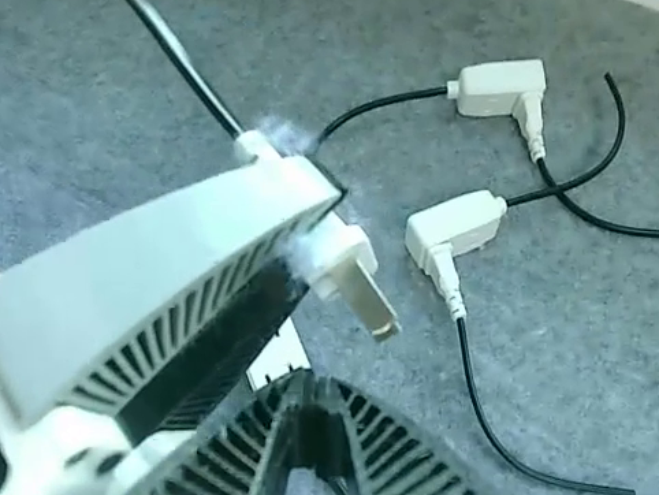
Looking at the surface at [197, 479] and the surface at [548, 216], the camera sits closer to the surface at [197, 479].
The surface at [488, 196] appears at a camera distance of 33 centimetres.
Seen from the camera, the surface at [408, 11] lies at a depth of 43 centimetres.
